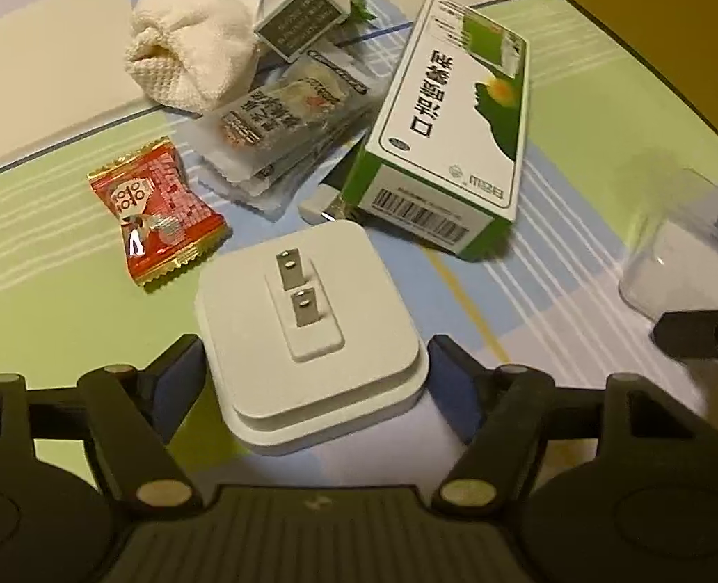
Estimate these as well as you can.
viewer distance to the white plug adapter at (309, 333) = 135 mm
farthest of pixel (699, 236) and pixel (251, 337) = pixel (699, 236)
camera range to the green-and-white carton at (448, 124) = 173 mm
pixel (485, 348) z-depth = 174 mm
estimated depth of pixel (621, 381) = 93 mm
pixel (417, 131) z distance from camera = 166 mm
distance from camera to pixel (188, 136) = 195 mm
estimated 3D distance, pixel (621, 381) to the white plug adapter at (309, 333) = 78 mm
